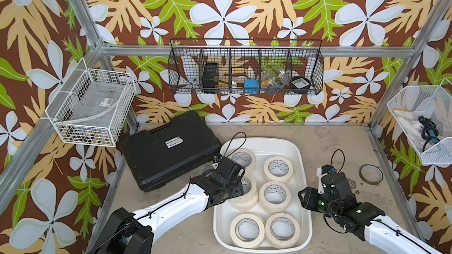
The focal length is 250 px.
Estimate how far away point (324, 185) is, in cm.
66.3
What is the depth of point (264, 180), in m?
1.02
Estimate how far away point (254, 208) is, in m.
0.95
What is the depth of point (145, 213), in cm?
48.3
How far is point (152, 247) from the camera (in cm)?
44.6
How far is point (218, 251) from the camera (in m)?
0.85
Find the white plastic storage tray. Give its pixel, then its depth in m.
(272, 214), 0.868 m
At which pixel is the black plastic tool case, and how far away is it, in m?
(164, 152), 1.051 m
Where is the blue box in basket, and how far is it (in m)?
(251, 86), 0.969 m
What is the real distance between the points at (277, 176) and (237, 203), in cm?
18.4
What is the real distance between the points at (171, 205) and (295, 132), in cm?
81.9
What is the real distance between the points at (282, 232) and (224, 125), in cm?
60.8
